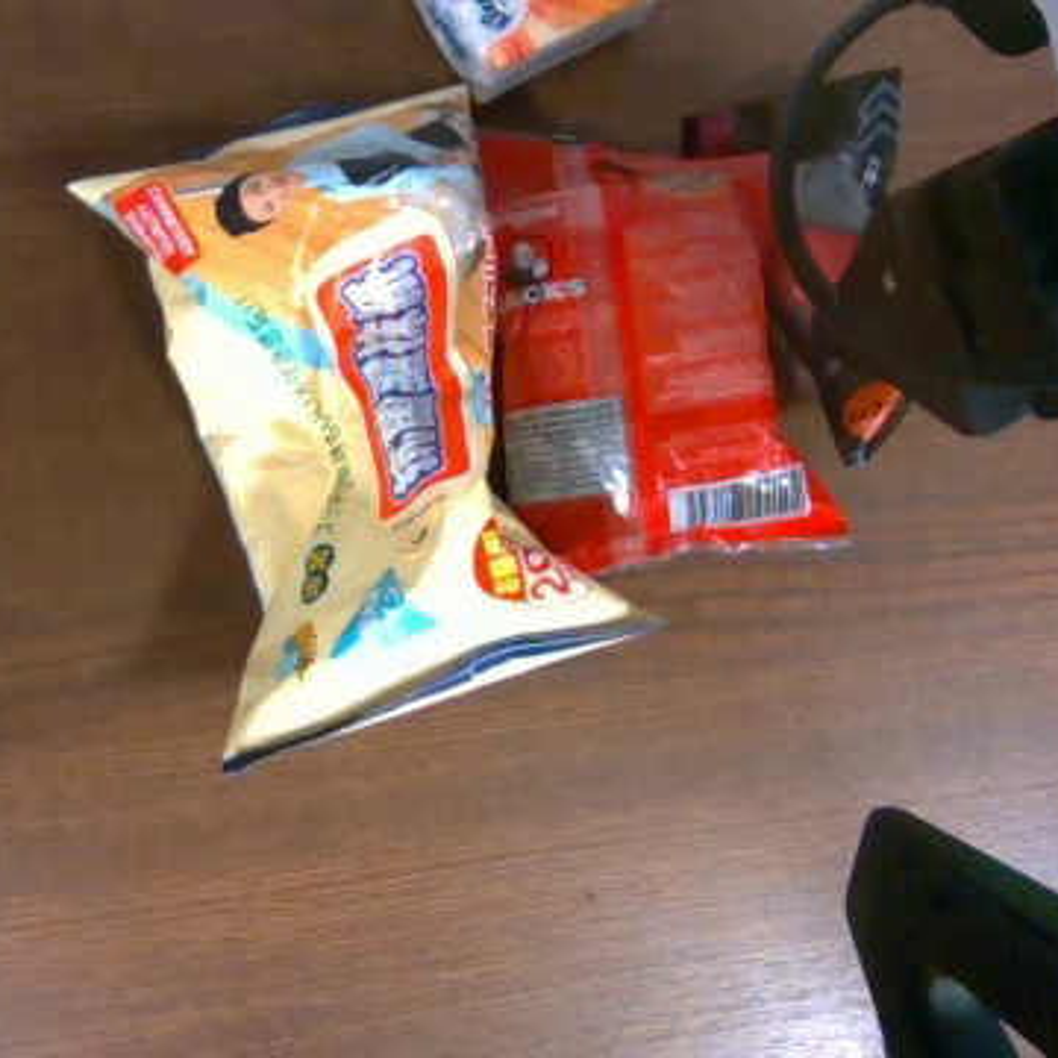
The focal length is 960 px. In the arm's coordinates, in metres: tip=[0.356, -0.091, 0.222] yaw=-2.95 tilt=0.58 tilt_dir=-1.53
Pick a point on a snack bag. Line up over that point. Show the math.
Snack bag: pixel (312, 233)
Going straight down, the gripper lands at: (323, 718)
Gap right in the image ≈ -0.006 m
Gap up in the image ≈ 0.143 m
Image right, in the arm's axes = (cos(yaw), sin(yaw)) = (cos(-2.95), sin(-2.95)) = (-0.982, -0.190)
Image up, in the arm's axes = (-sin(yaw), cos(yaw)) = (0.190, -0.982)
Move = gap right · image right + gap up · image up = -0.006 · (-0.982, -0.190) + 0.143 · (0.190, -0.982) = (0.033, -0.139) m
Target = tip + move = (0.356, -0.091) + (0.033, -0.139) = (0.389, -0.230) m
Length of the move = √(0.033² + (-0.139)²) = 0.143 m
Lined up before moving (within 0.02 m)? 0.143 ≥ 0.02, so no
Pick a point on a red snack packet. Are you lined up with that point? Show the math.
Red snack packet: pixel (653, 465)
Going straight down, the gripper lands at: (323, 718)
Gap right in the image ≈ 0.102 m
Gap up in the image ≈ 0.078 m
Image right, in the arm's axes = (cos(yaw), sin(yaw)) = (cos(-2.95), sin(-2.95)) = (-0.982, -0.190)
Image up, in the arm's axes = (-sin(yaw), cos(yaw)) = (0.190, -0.982)
Move = gap right · image right + gap up · image up = 0.102 · (-0.982, -0.190) + 0.078 · (0.190, -0.982) = (-0.085, -0.096) m
Target = tip + move = (0.356, -0.091) + (-0.085, -0.096) = (0.271, -0.187) m
Length of the move = √((-0.085)² + (-0.096)²) = 0.128 m
Lined up (within 0.02 m)? 0.128 ≥ 0.02, so no
